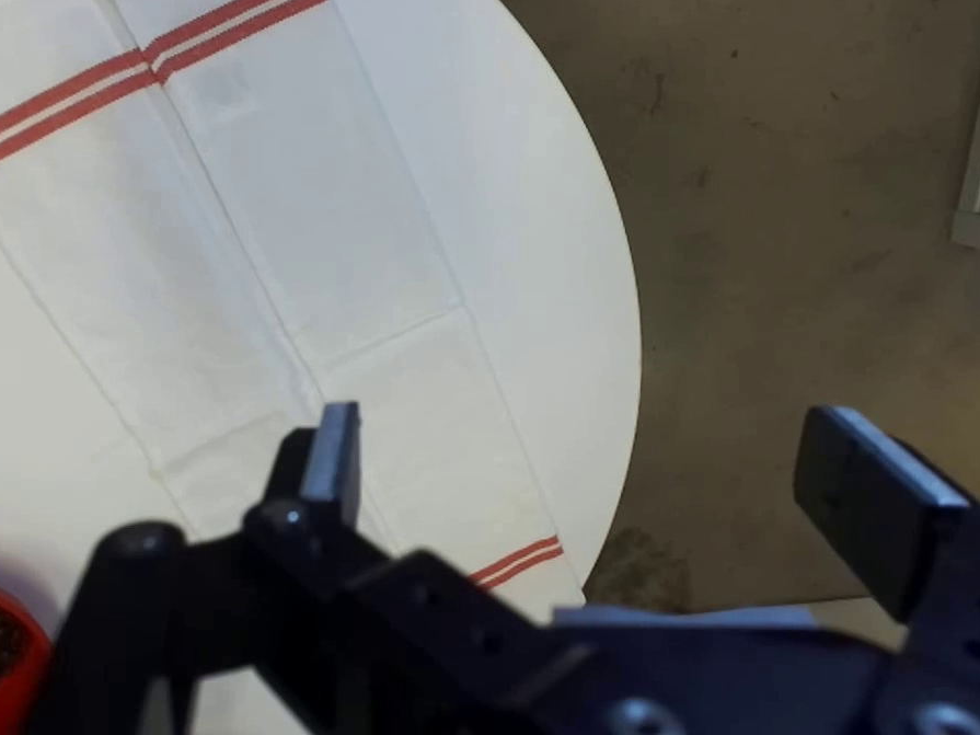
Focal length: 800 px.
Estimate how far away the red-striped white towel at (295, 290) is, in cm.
58.6
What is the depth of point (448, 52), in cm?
57.0
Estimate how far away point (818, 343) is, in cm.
161.0
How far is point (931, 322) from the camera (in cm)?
165.6
